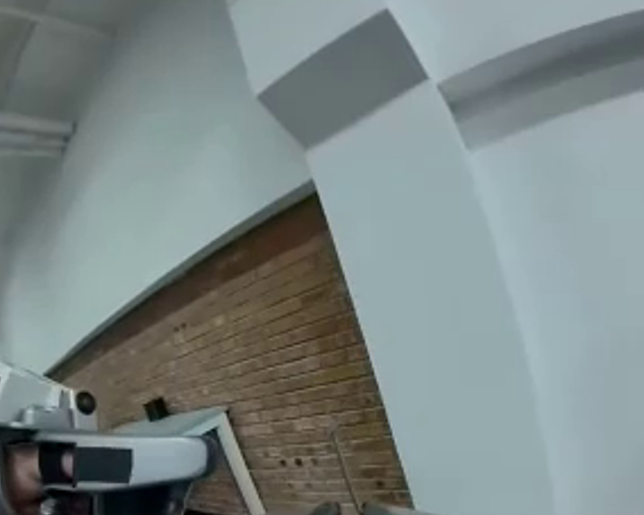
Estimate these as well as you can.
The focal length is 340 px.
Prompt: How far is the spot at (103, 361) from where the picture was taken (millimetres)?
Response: 2260 millimetres

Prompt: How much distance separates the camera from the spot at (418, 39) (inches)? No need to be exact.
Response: 35 inches

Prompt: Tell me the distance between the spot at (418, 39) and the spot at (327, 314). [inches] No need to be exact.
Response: 36 inches

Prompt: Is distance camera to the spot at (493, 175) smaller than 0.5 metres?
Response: No

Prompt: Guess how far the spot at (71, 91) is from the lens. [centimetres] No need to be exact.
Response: 226 centimetres

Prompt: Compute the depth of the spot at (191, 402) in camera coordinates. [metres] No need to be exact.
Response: 1.68 metres

